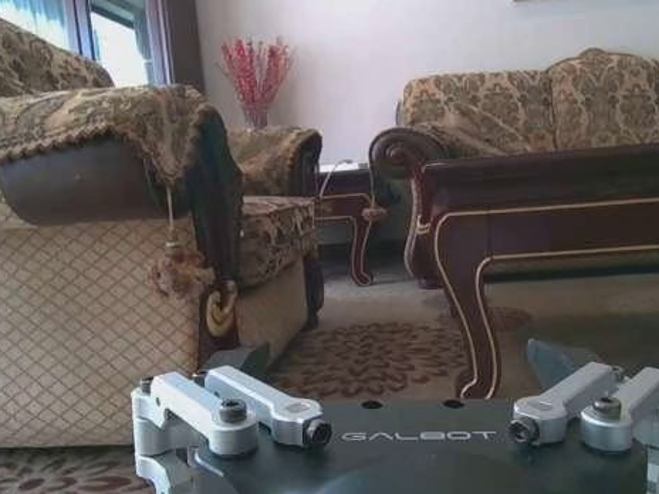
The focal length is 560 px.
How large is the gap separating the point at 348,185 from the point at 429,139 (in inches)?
15.19

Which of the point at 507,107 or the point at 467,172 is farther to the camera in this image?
the point at 507,107

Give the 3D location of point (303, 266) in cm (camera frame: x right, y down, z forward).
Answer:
(-7.7, 5.8, 172.5)

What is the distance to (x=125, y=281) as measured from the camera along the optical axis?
38.89 inches

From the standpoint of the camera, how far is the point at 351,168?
2324 millimetres

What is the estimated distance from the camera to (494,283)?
2.198 meters

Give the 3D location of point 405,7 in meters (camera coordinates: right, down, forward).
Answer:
(0.414, -1.304, 2.971)

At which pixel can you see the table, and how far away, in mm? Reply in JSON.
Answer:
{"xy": [624, 195], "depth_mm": 1010}

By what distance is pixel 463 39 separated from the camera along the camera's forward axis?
294.2cm

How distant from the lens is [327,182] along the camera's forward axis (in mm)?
2344

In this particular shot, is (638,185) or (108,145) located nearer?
(108,145)

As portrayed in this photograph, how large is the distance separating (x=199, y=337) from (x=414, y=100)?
2.062m

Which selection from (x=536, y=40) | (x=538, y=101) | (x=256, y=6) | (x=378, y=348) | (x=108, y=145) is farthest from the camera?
(x=256, y=6)

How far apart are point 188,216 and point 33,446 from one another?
54.4 cm

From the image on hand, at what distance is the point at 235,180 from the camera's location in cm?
107.3

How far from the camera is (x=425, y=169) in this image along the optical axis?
1.005 m

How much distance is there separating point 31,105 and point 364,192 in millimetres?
1598

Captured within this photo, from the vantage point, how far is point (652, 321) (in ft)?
5.022
